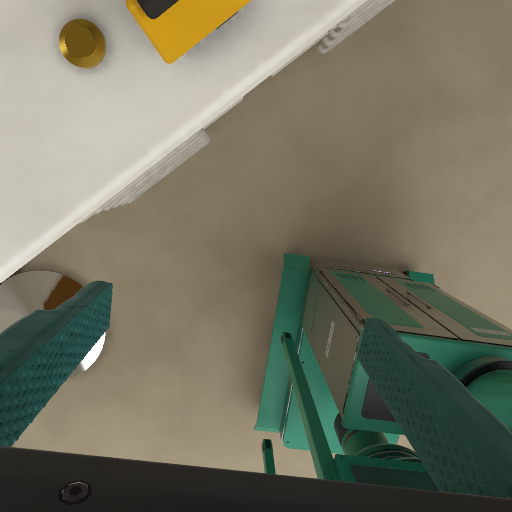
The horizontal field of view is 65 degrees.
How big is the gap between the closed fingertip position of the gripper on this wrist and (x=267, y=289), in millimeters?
1319

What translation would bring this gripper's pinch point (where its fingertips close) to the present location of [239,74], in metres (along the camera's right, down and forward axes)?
(-0.013, -0.272, 0.320)

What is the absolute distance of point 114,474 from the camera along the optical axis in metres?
0.067

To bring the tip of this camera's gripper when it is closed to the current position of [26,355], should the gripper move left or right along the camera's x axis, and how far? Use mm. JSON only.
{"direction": "left", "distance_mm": 60}

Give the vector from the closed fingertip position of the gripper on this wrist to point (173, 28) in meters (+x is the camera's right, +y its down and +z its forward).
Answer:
(-0.074, -0.261, 0.194)

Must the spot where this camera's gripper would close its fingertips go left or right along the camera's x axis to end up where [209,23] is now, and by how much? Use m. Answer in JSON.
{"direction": "left", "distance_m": 0.042}

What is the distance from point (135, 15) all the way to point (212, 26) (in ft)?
0.378

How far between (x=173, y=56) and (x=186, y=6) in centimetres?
7.0

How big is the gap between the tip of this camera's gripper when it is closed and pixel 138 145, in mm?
409

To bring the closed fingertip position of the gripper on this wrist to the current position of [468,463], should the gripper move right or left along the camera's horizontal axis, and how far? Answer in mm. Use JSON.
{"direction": "right", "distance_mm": 69}

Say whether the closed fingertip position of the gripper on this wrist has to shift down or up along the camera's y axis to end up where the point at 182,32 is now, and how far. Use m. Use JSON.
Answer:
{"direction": "up", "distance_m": 0.266}

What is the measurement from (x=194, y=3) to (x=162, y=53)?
0.065 meters

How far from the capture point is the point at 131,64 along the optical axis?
0.517 meters

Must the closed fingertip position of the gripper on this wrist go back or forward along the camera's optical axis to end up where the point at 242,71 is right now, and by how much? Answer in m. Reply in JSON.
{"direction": "forward", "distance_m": 0.320}

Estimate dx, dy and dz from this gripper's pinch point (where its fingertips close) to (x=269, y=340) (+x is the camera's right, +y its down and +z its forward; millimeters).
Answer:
(61, 296, 1359)

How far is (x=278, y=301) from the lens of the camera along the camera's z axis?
1.379 m

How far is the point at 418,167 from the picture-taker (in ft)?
4.748

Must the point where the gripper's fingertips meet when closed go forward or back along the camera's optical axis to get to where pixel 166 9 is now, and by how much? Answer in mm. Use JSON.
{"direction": "forward", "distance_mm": 143}

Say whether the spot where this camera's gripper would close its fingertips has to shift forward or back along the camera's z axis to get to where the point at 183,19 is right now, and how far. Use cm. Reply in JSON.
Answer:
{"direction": "forward", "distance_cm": 19.2}

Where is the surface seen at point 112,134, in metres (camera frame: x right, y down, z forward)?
(-0.191, -0.162, 0.535)
